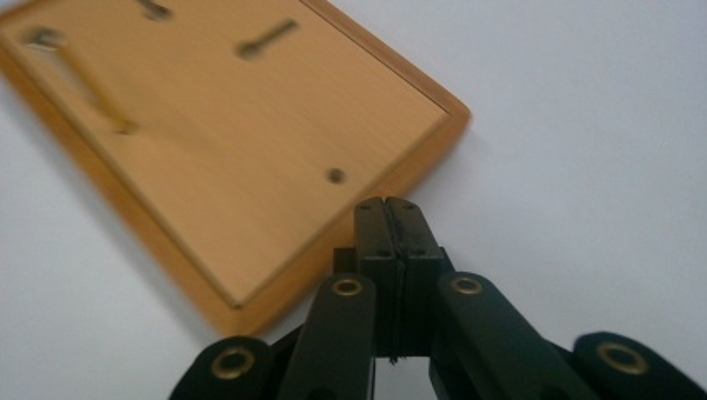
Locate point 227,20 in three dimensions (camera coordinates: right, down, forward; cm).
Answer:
(-5.6, -8.2, 16.3)

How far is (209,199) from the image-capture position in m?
0.111

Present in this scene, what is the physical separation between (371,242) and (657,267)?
5.37 inches

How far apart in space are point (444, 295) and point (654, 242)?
135mm

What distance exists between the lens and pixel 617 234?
0.489 ft

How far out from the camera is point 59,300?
0.409ft

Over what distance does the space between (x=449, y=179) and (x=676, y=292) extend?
0.098m

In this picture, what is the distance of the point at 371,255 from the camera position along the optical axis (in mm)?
76

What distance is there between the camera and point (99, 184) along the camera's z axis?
130mm

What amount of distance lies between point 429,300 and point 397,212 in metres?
0.027

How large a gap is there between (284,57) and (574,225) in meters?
0.141

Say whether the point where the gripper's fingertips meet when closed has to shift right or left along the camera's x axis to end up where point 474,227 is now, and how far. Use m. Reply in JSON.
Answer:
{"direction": "right", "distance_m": 0.040}

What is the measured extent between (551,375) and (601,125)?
0.533 ft

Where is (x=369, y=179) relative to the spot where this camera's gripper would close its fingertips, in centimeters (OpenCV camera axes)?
(-0.3, -1.6, 1.1)

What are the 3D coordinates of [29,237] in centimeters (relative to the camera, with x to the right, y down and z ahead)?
(-11.9, 1.3, 13.3)

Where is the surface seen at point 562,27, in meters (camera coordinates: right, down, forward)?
(0.114, -0.094, 0.194)

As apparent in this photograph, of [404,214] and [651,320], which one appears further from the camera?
[651,320]

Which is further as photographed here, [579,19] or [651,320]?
[579,19]

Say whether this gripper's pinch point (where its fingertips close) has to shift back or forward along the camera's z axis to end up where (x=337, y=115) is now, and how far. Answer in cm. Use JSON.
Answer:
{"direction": "forward", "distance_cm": 2.6}

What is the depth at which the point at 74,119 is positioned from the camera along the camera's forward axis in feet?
0.428

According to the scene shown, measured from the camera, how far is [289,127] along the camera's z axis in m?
0.132

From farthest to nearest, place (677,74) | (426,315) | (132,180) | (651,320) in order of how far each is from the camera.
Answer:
(677,74) → (651,320) → (132,180) → (426,315)

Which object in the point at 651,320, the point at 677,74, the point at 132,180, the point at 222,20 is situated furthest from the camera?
the point at 677,74

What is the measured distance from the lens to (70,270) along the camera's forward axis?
0.423 feet

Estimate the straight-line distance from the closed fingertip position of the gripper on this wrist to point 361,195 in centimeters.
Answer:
1.3

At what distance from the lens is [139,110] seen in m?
0.131
